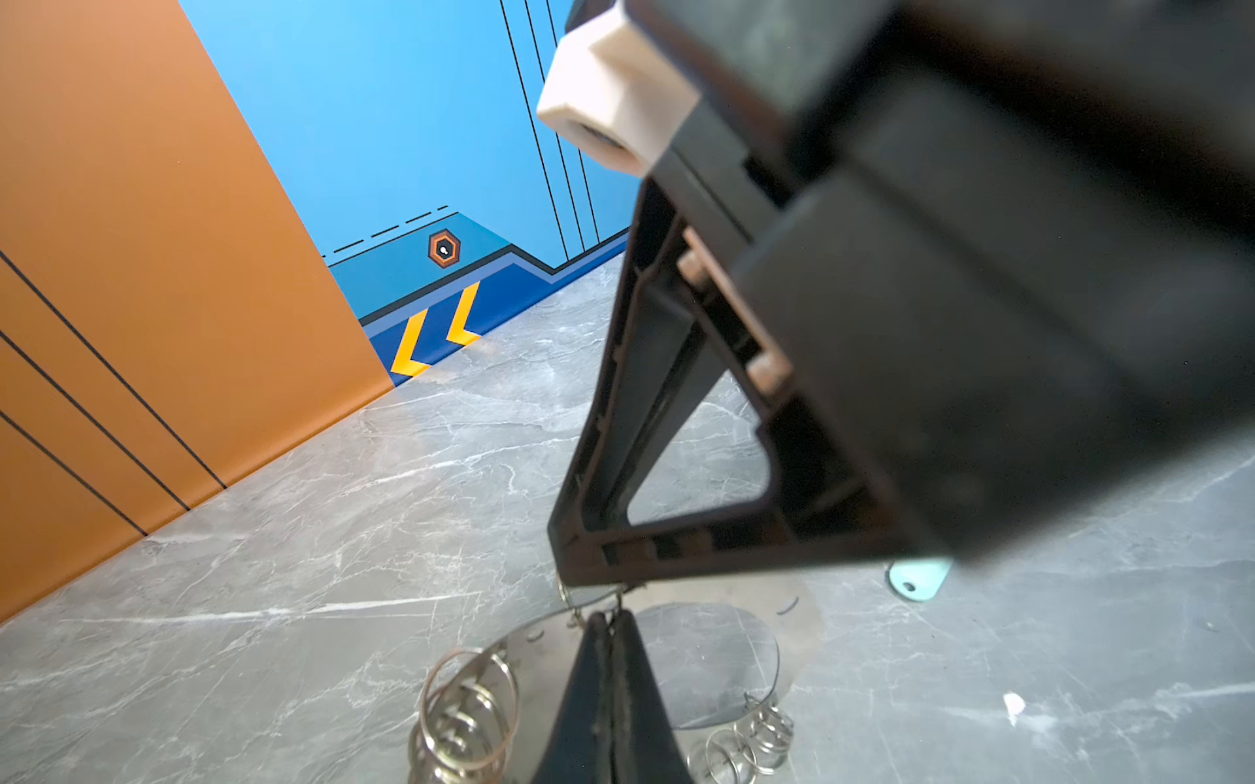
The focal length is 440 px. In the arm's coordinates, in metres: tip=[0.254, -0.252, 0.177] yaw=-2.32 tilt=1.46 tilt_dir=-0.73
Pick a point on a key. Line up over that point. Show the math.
Key: at (916, 579)
Where the gripper would land: (615, 632)
Error right in the picture ≈ 0.146 m
Error up in the picture ≈ 0.097 m
Picture right, in the arm's axes = (cos(yaw), sin(yaw)) = (cos(-2.32), sin(-2.32)) = (-0.681, -0.732)
Picture up, in the arm's axes = (-sin(yaw), cos(yaw)) = (0.732, -0.681)
Move = error right × picture right + error up × picture up = 0.146 × (-0.681, -0.732) + 0.097 × (0.732, -0.681) = (-0.028, -0.173) m
Goal = tip + move = (0.254, -0.252) + (-0.028, -0.173) = (0.226, -0.425) m
Distance to move = √((-0.028)² + (-0.173)²) = 0.175 m
Lined up already (within 0.02 m)? 0.175 ≥ 0.02, so no
